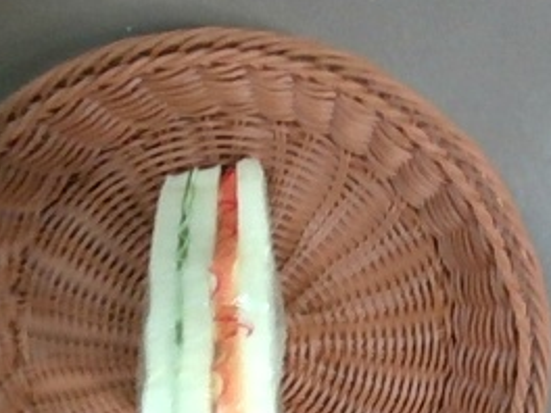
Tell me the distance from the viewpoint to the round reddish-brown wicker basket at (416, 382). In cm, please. 39.9 cm.
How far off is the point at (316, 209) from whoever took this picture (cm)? 38.8 cm.
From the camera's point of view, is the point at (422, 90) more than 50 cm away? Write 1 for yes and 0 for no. 0
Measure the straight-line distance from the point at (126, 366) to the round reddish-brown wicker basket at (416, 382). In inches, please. 5.7 in.
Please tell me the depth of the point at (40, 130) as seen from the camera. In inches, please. 14.1 in.
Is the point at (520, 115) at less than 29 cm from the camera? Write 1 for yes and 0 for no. 0
